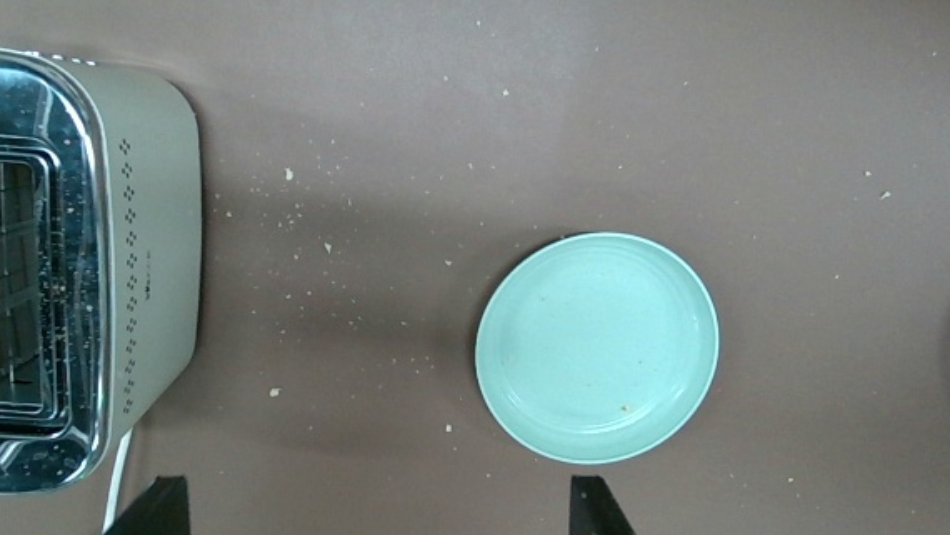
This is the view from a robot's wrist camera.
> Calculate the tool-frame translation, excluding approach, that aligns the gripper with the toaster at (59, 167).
6.9 in to the left / 3.4 in up
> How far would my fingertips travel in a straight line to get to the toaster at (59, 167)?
approximately 10.2 in
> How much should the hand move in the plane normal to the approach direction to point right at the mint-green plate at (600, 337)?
6.2 in to the right / 1.9 in down
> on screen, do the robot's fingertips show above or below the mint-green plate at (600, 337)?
below
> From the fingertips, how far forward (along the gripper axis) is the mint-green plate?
approximately 14.6 in
